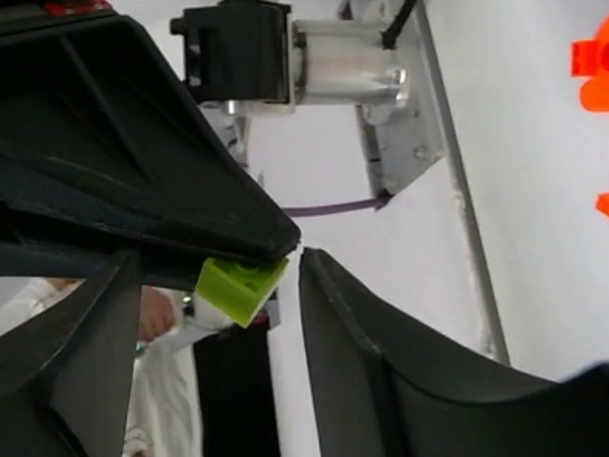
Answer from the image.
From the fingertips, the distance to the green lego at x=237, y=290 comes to 1 cm.
